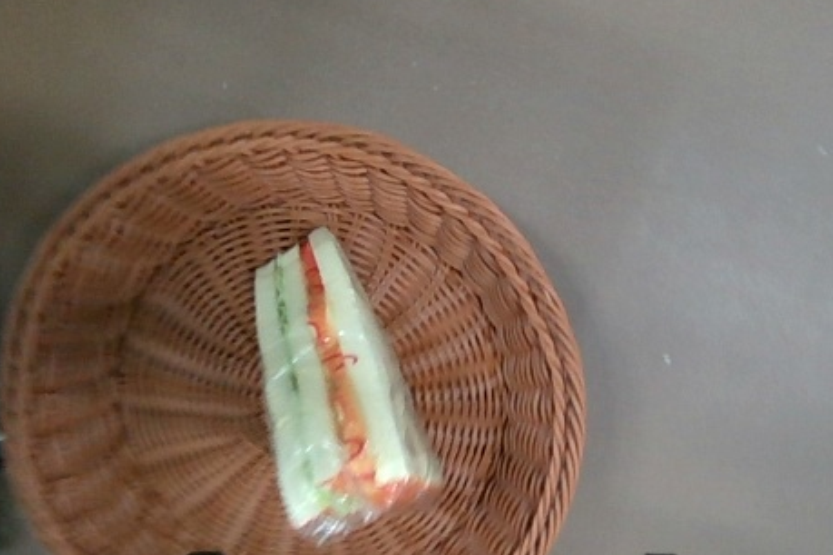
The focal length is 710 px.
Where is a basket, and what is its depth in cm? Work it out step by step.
Pixel: (89, 256)
Edges: (27, 268), (558, 529)
Size in the image = √((558 − 27)² + (529 − 268)²) = 592 px
Real size ≈ 28.9 cm
Depth = focal length × real size / size in the image = 710 × 28.9 / 592 = 34.7 cm
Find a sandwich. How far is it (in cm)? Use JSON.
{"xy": [338, 385], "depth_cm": 30.1}
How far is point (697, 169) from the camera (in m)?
0.384
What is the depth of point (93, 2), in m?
0.369
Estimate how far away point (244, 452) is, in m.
0.393
